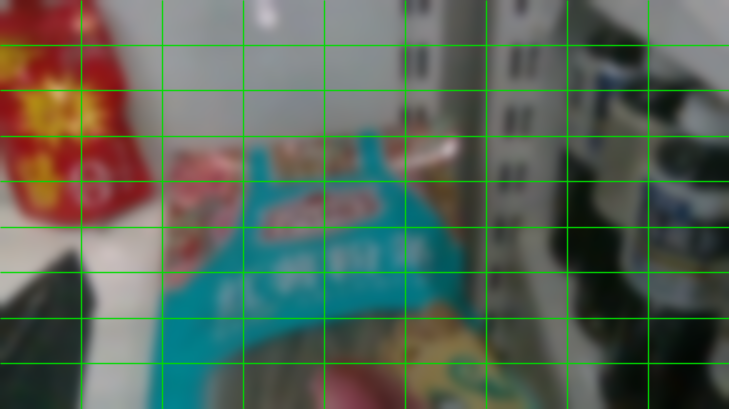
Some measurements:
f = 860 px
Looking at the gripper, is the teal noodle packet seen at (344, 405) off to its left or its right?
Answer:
Left.
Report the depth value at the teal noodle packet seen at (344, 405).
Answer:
Approximately 394 millimeters.
